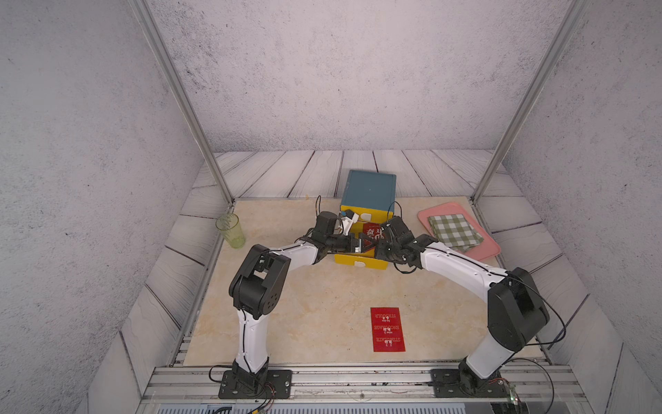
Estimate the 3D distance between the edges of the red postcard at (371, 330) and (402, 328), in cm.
10.3
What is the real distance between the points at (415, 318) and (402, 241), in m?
0.342
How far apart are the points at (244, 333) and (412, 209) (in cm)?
88.1
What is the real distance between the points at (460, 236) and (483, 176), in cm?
31.4
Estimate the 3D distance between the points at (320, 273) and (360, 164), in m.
0.495
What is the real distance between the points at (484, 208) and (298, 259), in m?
1.011
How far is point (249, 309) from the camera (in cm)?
54.2
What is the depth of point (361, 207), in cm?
89.6
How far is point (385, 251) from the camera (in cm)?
79.7
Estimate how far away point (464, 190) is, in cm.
124.8
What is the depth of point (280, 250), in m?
0.600
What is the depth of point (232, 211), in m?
1.206
